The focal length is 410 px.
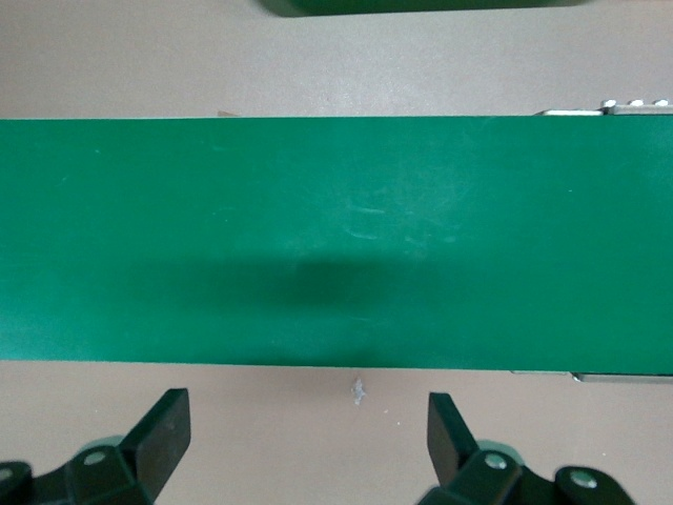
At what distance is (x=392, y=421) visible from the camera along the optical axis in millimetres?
331

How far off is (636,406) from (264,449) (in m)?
0.302

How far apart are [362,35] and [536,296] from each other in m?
0.210

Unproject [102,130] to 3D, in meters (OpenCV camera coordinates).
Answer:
(-0.137, -0.071, 0.233)

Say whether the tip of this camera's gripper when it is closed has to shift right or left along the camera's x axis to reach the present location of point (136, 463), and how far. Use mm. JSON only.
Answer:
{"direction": "left", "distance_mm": 46}

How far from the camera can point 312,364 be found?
251mm

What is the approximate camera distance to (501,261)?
0.236 m

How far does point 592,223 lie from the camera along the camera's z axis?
0.230 meters

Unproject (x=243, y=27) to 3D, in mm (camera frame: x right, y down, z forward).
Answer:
(-68, -161, 288)

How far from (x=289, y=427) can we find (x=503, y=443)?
0.175m

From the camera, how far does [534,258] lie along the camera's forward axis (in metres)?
0.235

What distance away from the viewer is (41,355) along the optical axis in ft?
0.852

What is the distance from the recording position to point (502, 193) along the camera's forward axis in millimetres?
229

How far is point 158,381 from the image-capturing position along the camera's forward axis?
335 millimetres

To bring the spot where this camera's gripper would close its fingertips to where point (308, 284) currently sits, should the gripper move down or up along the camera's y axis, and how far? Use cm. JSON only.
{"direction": "up", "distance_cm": 4.2}

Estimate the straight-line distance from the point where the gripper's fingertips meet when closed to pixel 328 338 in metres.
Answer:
0.085

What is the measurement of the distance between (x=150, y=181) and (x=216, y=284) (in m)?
0.071

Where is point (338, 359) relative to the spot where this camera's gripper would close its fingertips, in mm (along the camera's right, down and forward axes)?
(10, 5, 86)

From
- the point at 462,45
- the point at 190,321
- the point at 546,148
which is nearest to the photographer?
the point at 546,148

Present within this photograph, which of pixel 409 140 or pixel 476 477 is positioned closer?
pixel 476 477

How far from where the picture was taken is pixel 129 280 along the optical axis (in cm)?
24.8

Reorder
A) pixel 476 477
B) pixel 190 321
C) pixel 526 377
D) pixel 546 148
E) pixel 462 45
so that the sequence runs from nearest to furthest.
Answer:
pixel 476 477 < pixel 546 148 < pixel 190 321 < pixel 462 45 < pixel 526 377

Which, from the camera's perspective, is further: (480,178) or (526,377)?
(526,377)

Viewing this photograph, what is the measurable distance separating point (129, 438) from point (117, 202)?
0.166 m

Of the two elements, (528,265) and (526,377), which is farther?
(526,377)

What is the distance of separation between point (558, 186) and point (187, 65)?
26.2 cm

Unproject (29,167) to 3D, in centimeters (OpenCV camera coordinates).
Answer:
(-18.3, -5.1, 23.9)
